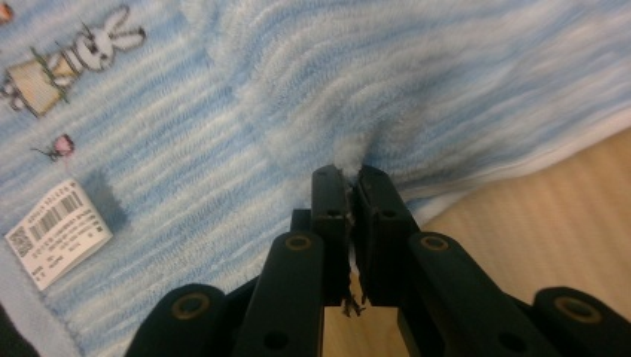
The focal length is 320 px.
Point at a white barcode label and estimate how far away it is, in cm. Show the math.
Location: (58, 231)
Endpoints: (20, 259), (93, 205)
Size in pixels = √((93 - 20)² + (259 - 205)²) = 91 px
Physical size ≈ 4.1 cm
Distance = focal length · physical size / size in pixels = 320 · 4.1 / 91 = 14.4 cm
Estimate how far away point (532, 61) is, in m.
0.099
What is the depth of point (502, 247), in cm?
13.1
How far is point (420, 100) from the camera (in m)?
0.101
